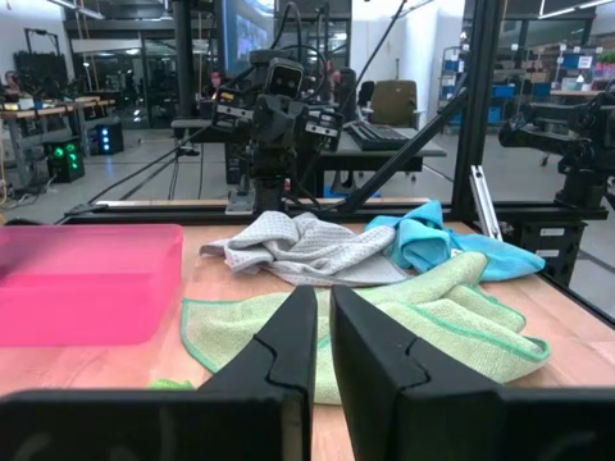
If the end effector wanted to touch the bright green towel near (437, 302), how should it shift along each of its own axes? It's 0.131m to the right, 0.137m down and 0.246m forward.
